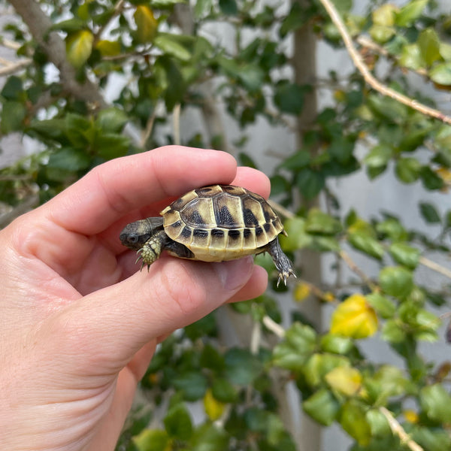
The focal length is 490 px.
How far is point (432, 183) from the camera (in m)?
0.192
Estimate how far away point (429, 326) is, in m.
0.174
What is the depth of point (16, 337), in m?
0.143
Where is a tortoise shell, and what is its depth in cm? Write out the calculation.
Position in the image: (222, 222)
Edge pixels: (163, 219), (282, 225)
Size in pixels = √((282 - 163)² + (225 - 219)²) = 119 px
Real size ≈ 3.8 cm
Distance from the camera = focal length × real size / size in pixels = 490 × 3.8 / 119 = 15.6 cm
